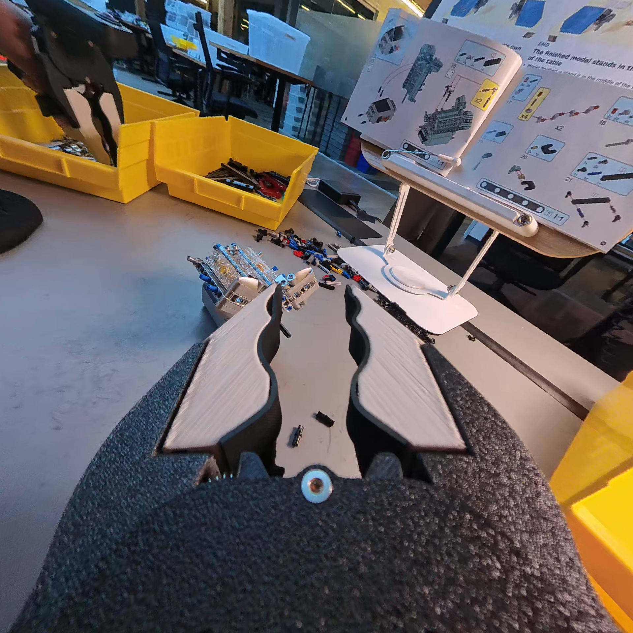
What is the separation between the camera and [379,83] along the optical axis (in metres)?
0.35

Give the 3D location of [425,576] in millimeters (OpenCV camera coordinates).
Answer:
(17, 40, 41)

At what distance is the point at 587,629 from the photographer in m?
0.04

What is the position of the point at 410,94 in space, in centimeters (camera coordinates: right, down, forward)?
(11.7, -27.6, 33.0)

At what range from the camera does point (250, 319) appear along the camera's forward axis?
106mm

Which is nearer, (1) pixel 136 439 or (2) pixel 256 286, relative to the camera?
(1) pixel 136 439

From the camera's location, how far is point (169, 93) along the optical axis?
4146mm

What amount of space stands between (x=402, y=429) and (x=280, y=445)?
157 millimetres

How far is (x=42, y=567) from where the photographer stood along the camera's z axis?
0.12 m

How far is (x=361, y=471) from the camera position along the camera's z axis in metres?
0.20

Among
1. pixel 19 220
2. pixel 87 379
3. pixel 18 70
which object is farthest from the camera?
pixel 18 70

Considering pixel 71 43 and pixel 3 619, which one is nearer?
pixel 3 619

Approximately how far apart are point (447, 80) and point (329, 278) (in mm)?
267

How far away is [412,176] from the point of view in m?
0.36

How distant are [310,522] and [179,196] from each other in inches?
20.08

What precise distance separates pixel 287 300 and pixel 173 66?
495.6 cm

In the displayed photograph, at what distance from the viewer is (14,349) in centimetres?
19.5

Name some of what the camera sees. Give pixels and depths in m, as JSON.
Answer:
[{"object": "table", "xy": [85, 325], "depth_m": 0.227}, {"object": "glossy paper booklet", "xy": [445, 85], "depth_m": 0.311}, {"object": "smooth white stand", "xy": [411, 290], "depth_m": 0.426}]
